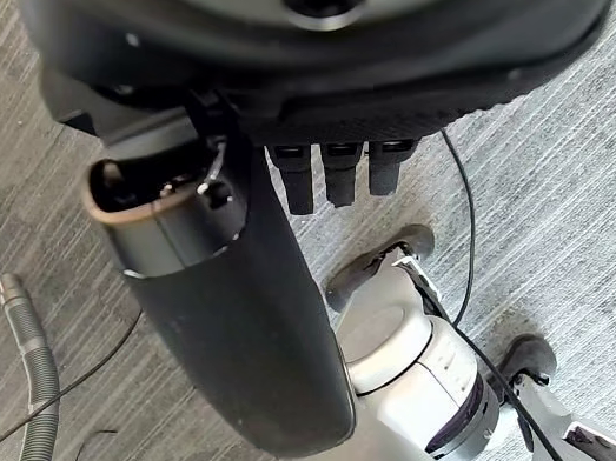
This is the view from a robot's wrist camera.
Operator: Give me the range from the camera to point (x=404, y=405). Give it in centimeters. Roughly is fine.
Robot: I'd estimate 23 centimeters.
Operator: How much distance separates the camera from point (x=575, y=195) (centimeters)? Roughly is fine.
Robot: Estimated at 53 centimeters.
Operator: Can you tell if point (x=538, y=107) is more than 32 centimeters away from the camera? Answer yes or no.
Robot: Yes.
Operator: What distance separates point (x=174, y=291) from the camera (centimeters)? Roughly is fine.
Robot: Approximately 6 centimeters.
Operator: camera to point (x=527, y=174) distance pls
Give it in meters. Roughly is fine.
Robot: Somewhere near 0.54 meters.
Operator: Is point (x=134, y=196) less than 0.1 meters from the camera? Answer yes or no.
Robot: Yes.
